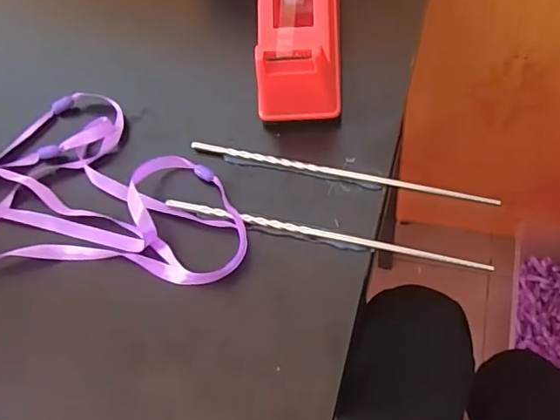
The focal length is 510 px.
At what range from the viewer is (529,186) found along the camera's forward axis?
941 millimetres

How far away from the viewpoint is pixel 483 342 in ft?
3.282

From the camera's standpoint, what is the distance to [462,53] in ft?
2.124

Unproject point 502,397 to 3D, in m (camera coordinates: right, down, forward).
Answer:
(0.272, 0.230, 0.600)

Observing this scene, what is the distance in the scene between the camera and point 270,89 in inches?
14.12

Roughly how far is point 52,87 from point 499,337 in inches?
36.62

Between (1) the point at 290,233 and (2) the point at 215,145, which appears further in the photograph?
(2) the point at 215,145

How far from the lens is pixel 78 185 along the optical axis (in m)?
0.411

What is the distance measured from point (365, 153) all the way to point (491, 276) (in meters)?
0.830

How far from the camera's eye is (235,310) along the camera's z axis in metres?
0.332

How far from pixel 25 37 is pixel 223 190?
0.584 meters

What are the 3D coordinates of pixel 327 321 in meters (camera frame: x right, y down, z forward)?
(0.031, 0.068, 0.316)

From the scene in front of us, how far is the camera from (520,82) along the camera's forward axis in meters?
0.670

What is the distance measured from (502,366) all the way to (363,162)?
15.69 inches

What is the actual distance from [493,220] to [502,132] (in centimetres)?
34.2

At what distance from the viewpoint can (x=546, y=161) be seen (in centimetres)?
85.8

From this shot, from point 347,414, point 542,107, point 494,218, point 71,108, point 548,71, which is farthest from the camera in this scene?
point 494,218

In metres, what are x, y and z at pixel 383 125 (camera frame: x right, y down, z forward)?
(0.078, -0.063, 0.372)

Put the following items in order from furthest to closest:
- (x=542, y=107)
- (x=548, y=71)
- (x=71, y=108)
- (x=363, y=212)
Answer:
(x=542, y=107) → (x=548, y=71) → (x=71, y=108) → (x=363, y=212)

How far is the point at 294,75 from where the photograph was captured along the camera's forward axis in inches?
13.53

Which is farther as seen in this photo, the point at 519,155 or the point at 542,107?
the point at 519,155

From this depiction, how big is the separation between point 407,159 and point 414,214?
0.735 ft

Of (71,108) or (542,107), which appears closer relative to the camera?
(71,108)
